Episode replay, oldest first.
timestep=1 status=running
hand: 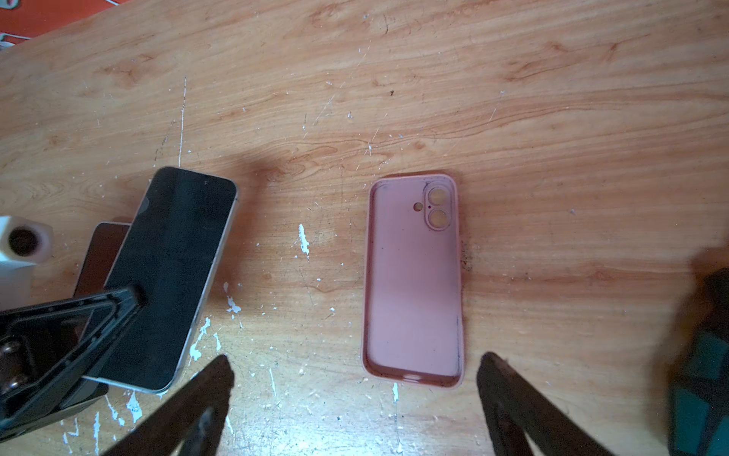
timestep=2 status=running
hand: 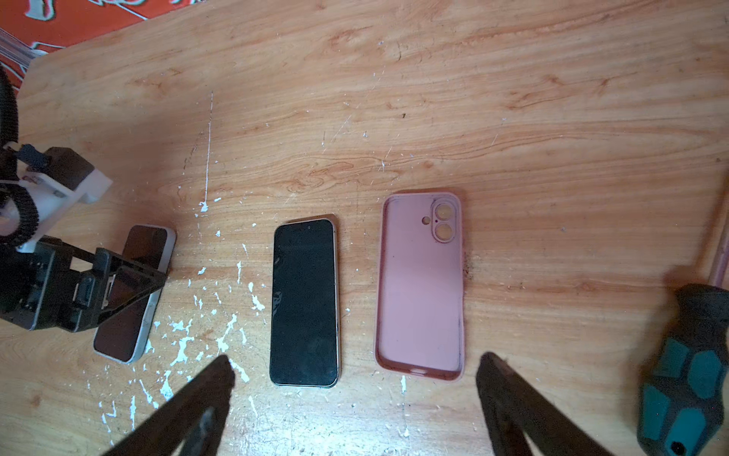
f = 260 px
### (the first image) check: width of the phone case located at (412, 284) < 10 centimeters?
yes

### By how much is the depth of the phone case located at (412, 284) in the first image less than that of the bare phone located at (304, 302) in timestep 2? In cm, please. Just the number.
4.7

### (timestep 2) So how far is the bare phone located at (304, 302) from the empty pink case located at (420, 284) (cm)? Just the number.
11.2

